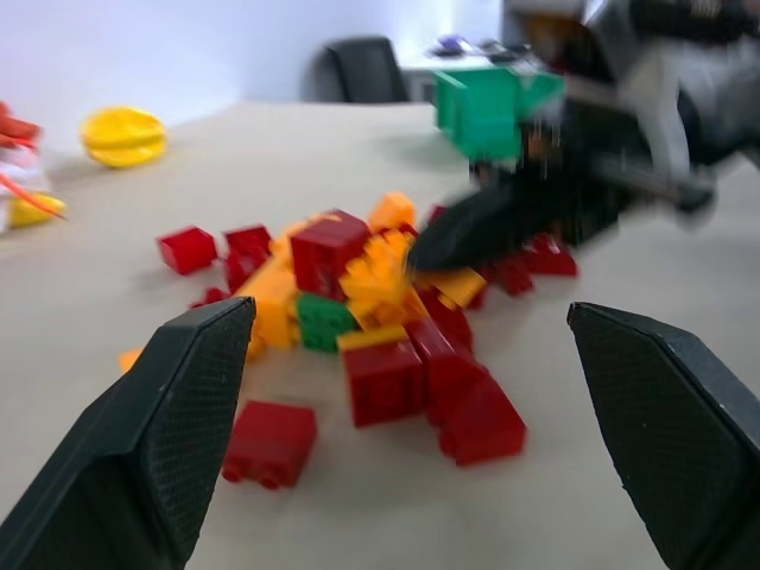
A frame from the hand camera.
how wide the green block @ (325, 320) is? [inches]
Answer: 1.2 inches
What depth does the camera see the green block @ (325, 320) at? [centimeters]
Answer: 24.4 centimeters
